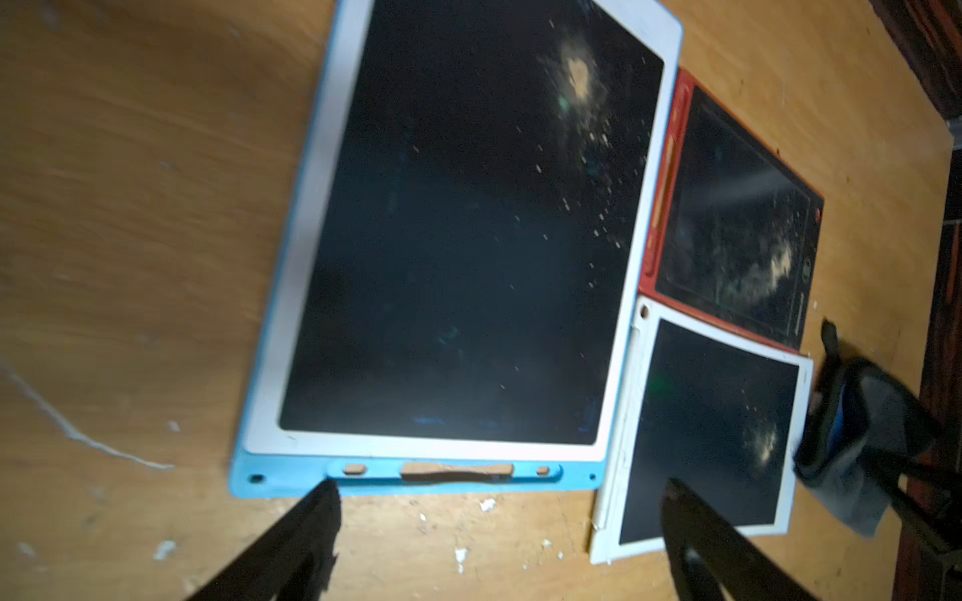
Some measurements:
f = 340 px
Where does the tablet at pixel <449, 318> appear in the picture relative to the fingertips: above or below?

Above.

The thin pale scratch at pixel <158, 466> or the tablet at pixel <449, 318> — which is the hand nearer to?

The tablet.

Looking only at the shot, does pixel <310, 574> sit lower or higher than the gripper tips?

Lower.

